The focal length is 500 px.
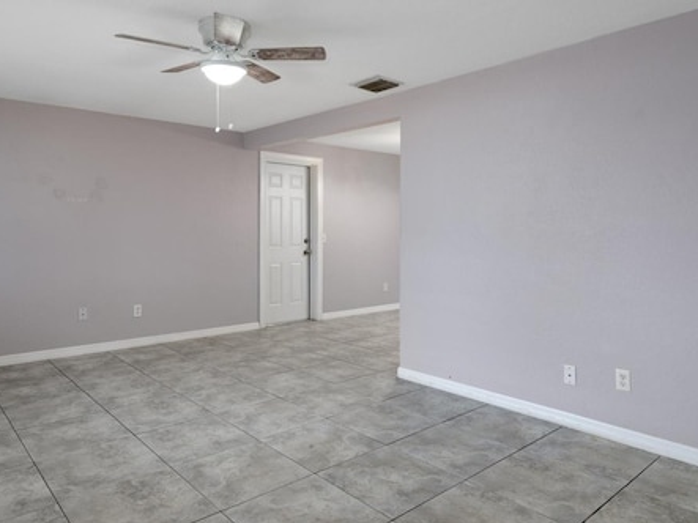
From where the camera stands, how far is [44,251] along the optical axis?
15.6ft

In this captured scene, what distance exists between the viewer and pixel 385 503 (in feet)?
7.85

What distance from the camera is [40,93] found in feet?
14.1

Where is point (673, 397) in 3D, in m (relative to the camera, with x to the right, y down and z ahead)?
(1.80, 0.75, 2.89)

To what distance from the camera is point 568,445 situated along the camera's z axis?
10.1 feet

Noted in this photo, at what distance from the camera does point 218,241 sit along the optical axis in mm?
5992

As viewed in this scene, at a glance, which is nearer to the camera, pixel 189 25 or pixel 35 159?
pixel 189 25

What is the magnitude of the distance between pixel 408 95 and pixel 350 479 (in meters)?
3.03

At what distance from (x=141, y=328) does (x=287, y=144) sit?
2.80 meters

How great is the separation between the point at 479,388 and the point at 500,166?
1.65 meters

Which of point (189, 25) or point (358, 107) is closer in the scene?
point (189, 25)

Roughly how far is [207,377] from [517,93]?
3.36 m

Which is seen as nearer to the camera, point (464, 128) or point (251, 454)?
point (251, 454)

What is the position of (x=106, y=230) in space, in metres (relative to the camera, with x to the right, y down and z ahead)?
(-2.54, -0.33, 5.14)

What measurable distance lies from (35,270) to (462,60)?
14.1 feet

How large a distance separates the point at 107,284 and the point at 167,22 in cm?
325

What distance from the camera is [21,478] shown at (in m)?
2.57

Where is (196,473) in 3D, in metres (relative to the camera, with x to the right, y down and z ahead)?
(-0.80, 1.11, 2.66)

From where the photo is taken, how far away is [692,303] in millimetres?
2805

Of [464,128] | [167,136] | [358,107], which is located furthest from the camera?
[167,136]

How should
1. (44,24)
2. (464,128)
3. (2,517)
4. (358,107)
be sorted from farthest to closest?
1. (358,107)
2. (464,128)
3. (44,24)
4. (2,517)

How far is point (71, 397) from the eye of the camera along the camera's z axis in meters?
3.78

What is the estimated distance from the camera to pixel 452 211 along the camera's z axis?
3926 mm
